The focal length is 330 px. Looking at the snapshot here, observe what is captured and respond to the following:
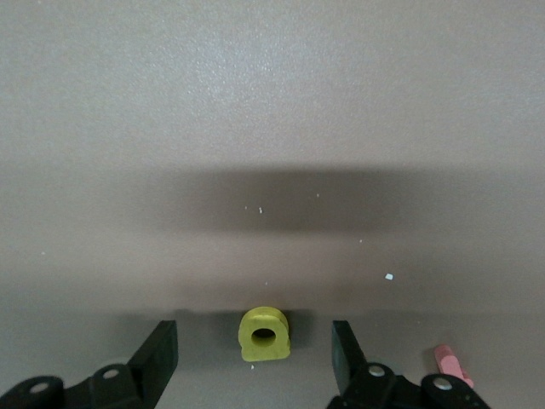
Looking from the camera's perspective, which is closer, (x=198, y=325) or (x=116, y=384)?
(x=116, y=384)

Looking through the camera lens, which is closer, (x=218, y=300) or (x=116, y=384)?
(x=116, y=384)

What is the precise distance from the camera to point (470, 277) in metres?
0.16

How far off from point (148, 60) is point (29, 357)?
0.16 metres

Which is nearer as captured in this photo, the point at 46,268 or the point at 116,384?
the point at 116,384

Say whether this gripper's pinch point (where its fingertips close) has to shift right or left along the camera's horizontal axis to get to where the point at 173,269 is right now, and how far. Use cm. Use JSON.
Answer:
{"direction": "left", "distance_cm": 3.8}

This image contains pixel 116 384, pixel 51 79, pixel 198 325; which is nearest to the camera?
pixel 116 384

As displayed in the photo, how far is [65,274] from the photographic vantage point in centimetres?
15.9

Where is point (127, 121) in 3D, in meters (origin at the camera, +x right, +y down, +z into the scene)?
(-0.064, -0.038, 0.143)

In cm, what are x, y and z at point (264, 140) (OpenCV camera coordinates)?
(-0.5, -3.0, 14.4)

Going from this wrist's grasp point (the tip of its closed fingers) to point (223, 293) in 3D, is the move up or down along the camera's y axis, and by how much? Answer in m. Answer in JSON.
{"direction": "up", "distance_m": 0.021}

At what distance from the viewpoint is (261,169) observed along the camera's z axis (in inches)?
5.80

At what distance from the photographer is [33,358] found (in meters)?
0.17

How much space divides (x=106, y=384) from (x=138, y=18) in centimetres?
13.7

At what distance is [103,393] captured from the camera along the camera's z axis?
0.323 feet

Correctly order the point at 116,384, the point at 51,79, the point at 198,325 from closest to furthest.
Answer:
1. the point at 116,384
2. the point at 51,79
3. the point at 198,325

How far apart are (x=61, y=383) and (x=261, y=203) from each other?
9.6 centimetres

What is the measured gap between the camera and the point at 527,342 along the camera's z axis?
16.5 cm

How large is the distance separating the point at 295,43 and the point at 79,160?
107mm

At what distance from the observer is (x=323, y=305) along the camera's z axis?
0.529ft

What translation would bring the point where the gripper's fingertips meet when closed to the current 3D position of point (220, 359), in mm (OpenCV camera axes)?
(-17, 15, 4)

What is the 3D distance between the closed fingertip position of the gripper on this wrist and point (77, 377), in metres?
0.10

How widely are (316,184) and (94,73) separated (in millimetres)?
106

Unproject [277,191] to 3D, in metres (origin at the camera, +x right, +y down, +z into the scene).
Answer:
(0.001, -0.008, 0.149)

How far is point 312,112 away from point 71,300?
0.481 ft

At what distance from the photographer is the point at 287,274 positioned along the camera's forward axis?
158 millimetres

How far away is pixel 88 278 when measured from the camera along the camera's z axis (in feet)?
0.52
